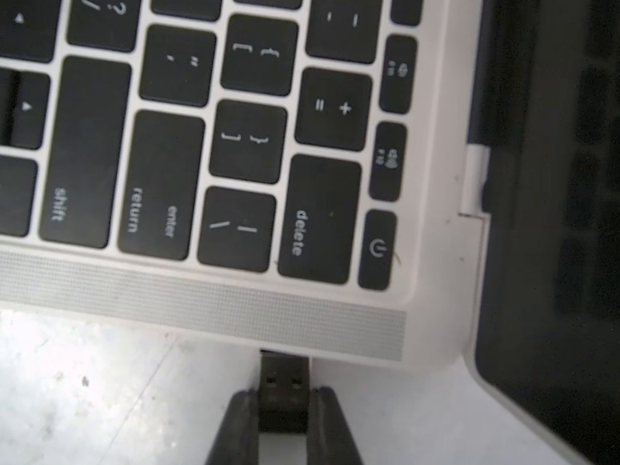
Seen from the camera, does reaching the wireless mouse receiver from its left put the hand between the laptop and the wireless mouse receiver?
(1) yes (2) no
1
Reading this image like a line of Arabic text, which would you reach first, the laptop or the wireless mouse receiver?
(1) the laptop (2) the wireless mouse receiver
2
